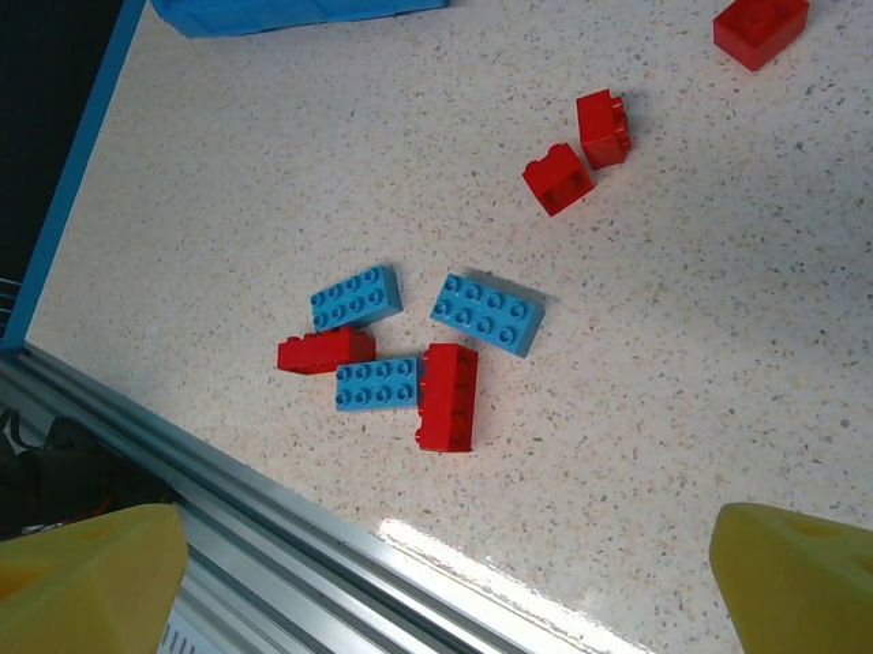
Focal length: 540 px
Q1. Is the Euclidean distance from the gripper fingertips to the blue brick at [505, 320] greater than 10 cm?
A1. Yes.

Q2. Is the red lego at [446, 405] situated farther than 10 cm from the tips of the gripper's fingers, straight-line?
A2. Yes.

